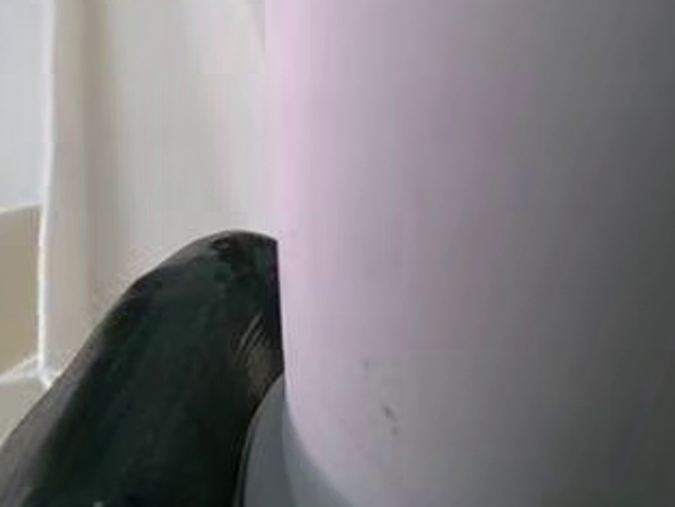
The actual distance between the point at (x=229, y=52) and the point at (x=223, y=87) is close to 1.7 cm.
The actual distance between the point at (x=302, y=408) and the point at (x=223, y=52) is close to 18.8 cm.
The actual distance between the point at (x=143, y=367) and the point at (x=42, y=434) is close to 0.8 cm.
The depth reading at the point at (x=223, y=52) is 23.6 cm.
